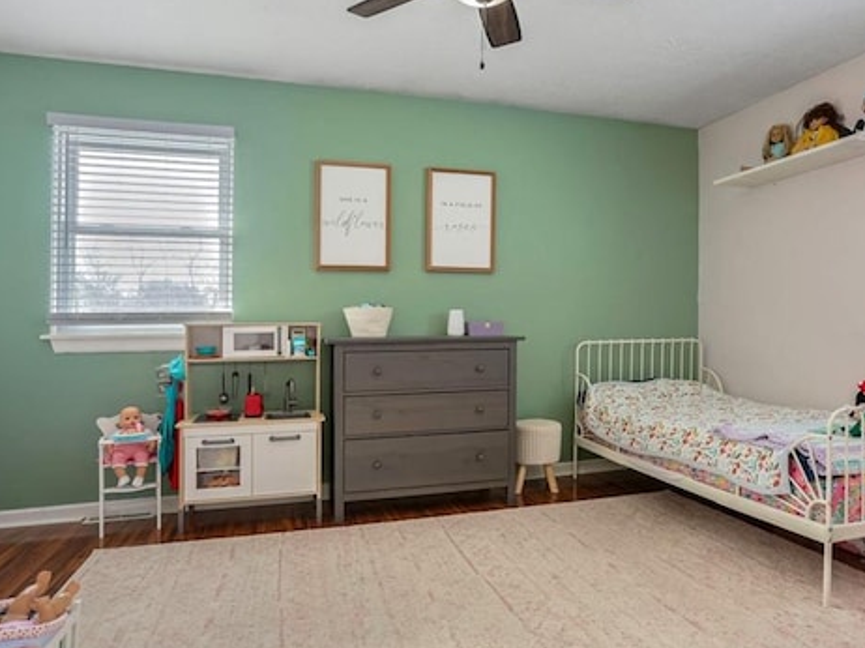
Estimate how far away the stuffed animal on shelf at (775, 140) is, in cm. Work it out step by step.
Opposite edges: (783, 123), (771, 161)
Real size ≈ 27.2 cm
Size in pixels = √((783 − 771)² + (161 − 123)²) = 40 px
Focal length ≈ 600 px
Distance from the camera = focal length × real size ÷ size in pixels = 600 × 27.2 ÷ 40 = 408.0 cm
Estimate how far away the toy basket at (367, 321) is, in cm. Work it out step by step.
Opposite edges: (342, 311), (393, 312)
Real size ≈ 33.4 cm
Size in pixels = √((393 − 342)² + (312 − 311)²) = 51 px
Distance from the camera = focal length × real size ÷ size in pixels = 600 × 33.4 ÷ 51 = 392.9 cm
